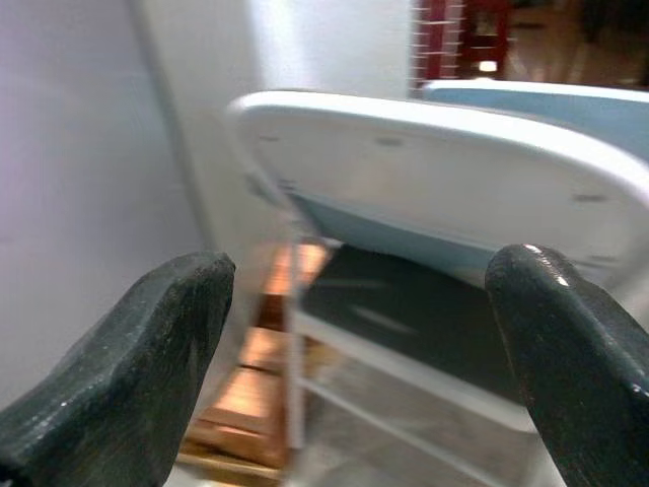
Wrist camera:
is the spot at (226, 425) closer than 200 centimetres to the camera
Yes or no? yes
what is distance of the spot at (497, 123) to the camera 25.9 centimetres
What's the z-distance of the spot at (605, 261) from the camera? 31.5 centimetres
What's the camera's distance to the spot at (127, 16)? 46.9 centimetres
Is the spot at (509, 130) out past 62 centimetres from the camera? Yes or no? no
